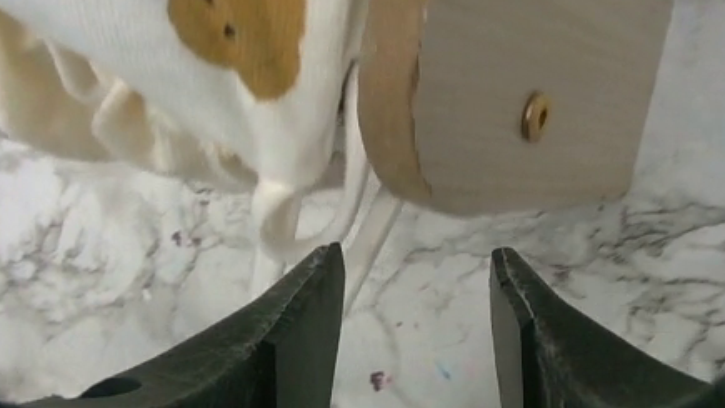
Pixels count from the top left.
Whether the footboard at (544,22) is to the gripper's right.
Yes.
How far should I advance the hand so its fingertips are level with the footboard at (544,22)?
Around 3.7 cm.
